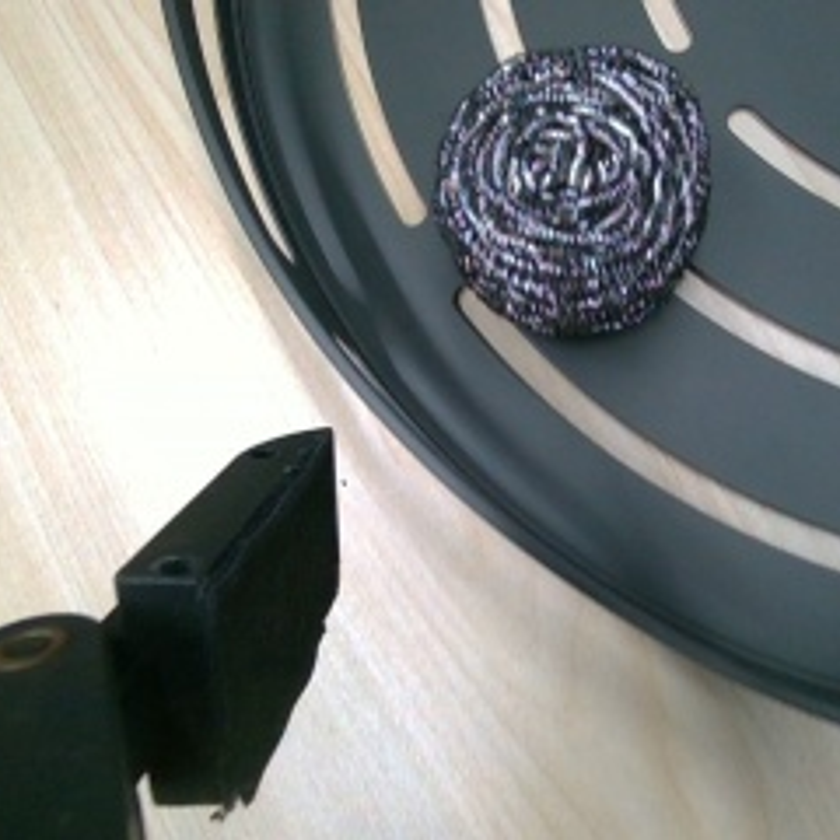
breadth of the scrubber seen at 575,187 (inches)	2
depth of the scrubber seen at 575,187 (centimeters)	15
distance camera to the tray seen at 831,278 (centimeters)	18
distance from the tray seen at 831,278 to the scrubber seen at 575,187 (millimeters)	72
